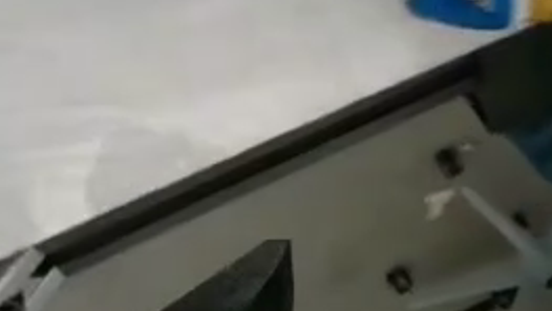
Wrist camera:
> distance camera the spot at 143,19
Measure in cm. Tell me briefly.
Depth: 17.9 cm.
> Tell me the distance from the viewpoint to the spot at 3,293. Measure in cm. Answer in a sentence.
It's 21.3 cm away.
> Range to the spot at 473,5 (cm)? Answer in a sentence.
The spot at 473,5 sits about 16.7 cm away.
